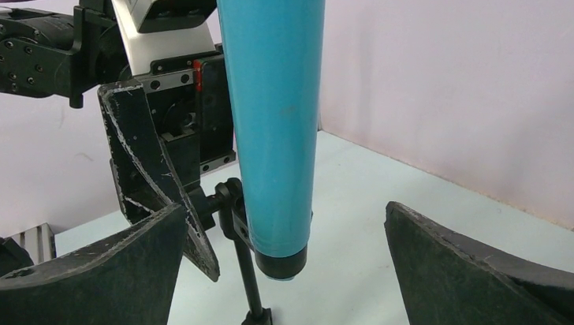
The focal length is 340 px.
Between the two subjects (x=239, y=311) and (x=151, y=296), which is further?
(x=239, y=311)

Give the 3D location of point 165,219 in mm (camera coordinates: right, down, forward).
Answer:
(-44, 21, 122)

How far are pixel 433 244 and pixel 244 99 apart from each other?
0.260 ft

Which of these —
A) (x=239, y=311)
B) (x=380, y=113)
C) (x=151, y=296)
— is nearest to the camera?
(x=151, y=296)

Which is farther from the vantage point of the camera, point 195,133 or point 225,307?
point 225,307

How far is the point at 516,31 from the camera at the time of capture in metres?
0.54

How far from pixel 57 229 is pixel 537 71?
3.167 ft

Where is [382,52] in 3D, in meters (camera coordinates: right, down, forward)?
(0.214, -0.246, 0.763)

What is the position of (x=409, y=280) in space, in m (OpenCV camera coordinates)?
(0.044, 0.042, 0.120)

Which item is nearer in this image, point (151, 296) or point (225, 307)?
point (151, 296)

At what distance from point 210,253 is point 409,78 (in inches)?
25.82

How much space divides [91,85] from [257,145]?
0.21 metres

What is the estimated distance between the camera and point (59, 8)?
0.60 m

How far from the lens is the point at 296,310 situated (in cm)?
45.9

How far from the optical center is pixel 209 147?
25.4cm

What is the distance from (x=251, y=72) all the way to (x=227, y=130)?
0.484 feet

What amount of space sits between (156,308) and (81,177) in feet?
2.41

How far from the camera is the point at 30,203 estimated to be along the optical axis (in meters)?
0.69

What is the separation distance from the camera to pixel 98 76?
27.6cm

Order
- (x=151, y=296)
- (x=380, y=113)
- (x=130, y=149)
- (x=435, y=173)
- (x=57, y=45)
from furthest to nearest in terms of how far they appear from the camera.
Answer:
(x=380, y=113) > (x=435, y=173) > (x=57, y=45) > (x=130, y=149) > (x=151, y=296)

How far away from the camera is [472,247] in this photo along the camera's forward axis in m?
0.09

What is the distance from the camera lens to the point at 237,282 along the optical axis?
513 millimetres

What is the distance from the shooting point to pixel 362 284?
486 mm
